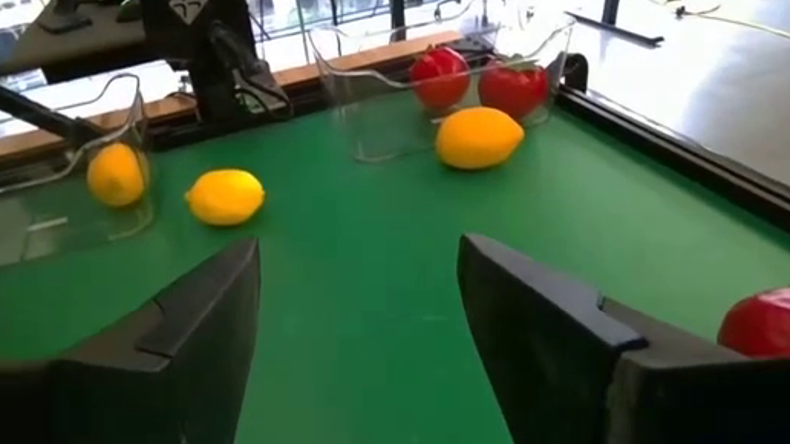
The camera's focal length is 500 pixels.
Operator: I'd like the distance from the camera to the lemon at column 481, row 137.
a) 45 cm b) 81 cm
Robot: a
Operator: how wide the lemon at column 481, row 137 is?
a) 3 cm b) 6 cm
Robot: b
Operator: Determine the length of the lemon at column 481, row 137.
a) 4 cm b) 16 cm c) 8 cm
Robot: c
